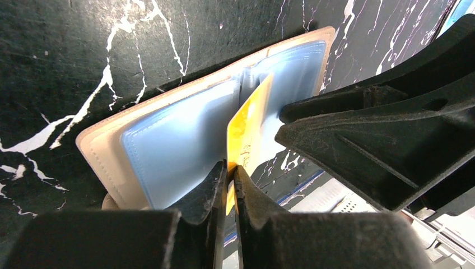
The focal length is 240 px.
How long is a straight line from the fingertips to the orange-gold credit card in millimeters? 26 millimetres
